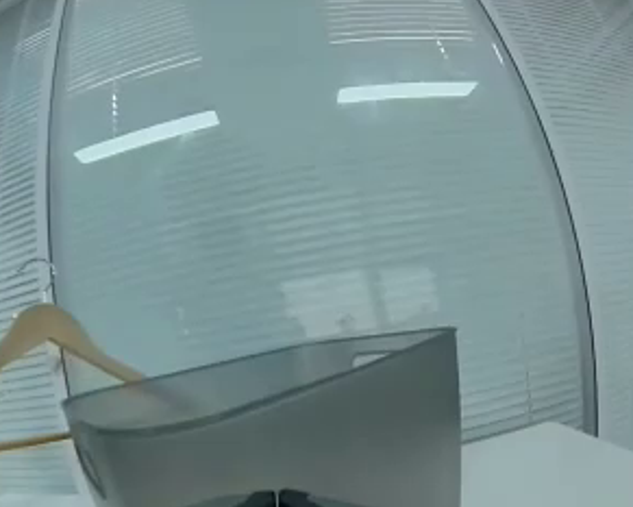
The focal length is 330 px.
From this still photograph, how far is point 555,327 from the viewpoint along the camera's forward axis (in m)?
0.587

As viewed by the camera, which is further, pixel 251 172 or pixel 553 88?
pixel 553 88

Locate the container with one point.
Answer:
[281,418]

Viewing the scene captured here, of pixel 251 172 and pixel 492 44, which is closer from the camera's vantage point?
pixel 251 172

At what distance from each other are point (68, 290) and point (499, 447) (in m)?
0.861

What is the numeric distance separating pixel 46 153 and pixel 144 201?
29.9 cm

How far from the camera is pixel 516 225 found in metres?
0.625

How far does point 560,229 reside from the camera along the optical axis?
631 mm

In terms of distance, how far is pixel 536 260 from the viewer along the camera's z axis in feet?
2.010

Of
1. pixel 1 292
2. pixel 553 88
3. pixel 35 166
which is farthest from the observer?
pixel 553 88

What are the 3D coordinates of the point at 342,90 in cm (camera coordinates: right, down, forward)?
(5.6, -33.4, 66.7)

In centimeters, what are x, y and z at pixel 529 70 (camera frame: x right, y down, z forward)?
(50.9, -45.3, 71.3)

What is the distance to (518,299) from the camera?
593mm

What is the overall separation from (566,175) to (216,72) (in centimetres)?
77.1

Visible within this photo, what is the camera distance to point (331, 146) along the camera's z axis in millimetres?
636

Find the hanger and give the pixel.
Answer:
(29, 340)

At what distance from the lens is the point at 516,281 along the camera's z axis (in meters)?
0.600

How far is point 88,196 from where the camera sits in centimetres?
59.3

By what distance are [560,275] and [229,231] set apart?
2.159 feet
